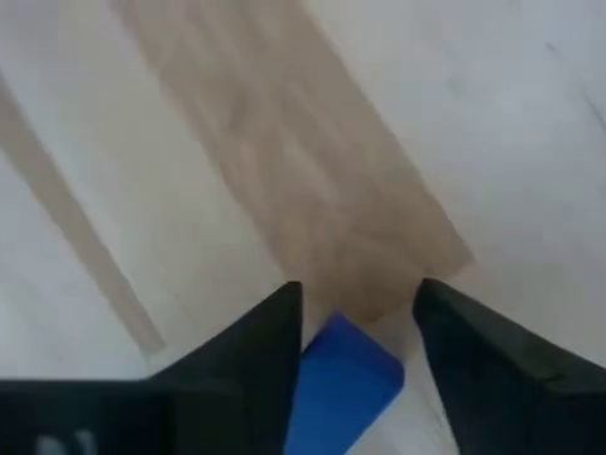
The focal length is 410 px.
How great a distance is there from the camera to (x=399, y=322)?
0.102 meters

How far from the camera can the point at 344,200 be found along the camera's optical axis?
0.101 metres

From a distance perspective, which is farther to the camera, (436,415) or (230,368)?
(436,415)

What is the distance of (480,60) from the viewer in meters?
0.092

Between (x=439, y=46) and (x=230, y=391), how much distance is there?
0.084m

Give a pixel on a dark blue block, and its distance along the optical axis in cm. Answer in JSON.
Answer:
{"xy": [346, 372], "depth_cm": 9.6}

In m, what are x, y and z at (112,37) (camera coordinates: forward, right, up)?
(0.109, -0.049, 0.049)

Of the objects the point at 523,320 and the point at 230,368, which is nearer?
the point at 230,368

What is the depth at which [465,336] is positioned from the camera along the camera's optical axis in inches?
3.09

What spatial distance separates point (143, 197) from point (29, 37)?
5.2 cm

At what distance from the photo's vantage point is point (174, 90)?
0.107m

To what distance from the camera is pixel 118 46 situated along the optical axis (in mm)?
109

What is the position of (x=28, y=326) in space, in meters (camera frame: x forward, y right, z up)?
(0.124, -0.080, -0.029)

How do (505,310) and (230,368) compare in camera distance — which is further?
(505,310)

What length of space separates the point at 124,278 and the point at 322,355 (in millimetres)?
59

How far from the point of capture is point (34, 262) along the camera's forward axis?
0.121m

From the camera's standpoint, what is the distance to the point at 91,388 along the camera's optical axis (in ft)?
0.122

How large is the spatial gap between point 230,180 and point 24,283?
69mm
